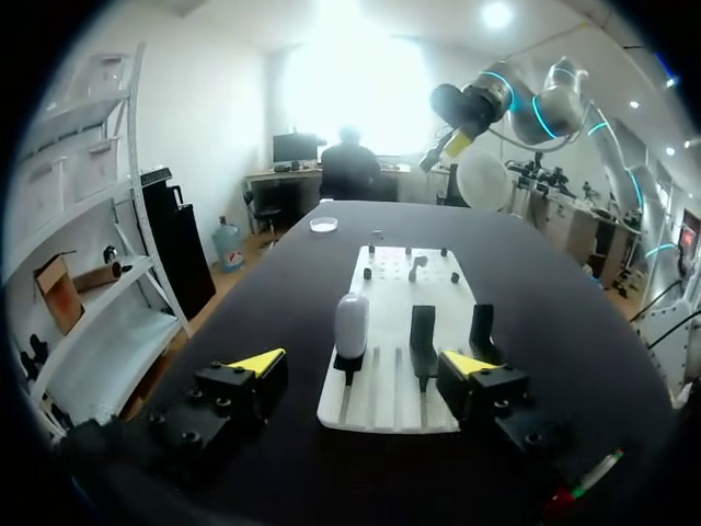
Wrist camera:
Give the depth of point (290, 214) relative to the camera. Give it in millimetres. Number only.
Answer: 2776
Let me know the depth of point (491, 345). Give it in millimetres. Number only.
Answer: 176
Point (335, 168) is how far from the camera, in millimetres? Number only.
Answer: 1622
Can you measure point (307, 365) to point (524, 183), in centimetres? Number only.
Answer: 249.0
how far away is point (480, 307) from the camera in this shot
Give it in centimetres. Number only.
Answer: 18.9
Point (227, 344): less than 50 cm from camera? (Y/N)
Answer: Y
